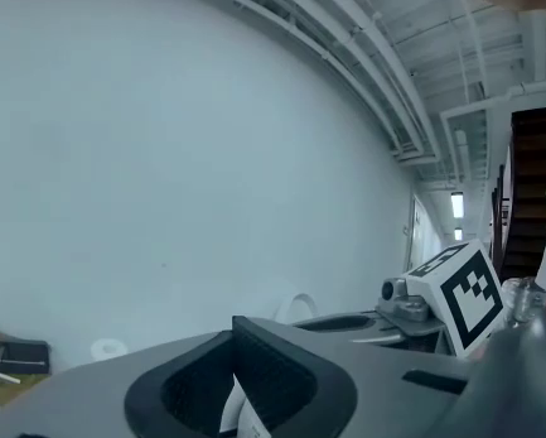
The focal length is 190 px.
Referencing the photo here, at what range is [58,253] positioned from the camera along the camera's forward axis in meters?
0.38

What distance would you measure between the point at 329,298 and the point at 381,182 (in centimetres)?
127.1

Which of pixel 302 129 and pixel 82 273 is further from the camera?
pixel 302 129

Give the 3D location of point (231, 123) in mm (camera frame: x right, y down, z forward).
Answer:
(-178, -444, 809)

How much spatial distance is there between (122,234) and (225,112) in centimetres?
67.6

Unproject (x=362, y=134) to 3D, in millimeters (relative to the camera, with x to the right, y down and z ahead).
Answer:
(829, -753, 1631)

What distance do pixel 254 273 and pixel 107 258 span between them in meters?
0.61

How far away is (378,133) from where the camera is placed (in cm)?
190.6

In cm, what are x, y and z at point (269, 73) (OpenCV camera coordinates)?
(1.1, -84.9, 97.3)

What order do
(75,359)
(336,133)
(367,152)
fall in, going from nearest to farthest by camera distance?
(75,359), (336,133), (367,152)

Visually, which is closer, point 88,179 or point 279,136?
point 88,179

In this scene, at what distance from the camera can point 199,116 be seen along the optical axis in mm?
712

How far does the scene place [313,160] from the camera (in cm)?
115.4

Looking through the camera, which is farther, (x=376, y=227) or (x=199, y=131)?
(x=376, y=227)

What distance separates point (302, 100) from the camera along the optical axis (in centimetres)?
113.0

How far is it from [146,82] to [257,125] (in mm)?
546

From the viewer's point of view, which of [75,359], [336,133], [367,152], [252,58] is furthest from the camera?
[367,152]

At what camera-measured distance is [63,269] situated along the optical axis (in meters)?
0.39

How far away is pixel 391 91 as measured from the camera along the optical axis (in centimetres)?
131.9

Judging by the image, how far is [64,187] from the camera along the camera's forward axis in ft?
1.30

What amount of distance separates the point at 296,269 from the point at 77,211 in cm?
103.0

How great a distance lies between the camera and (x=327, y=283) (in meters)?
1.22

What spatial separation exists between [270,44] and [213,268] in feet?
4.54
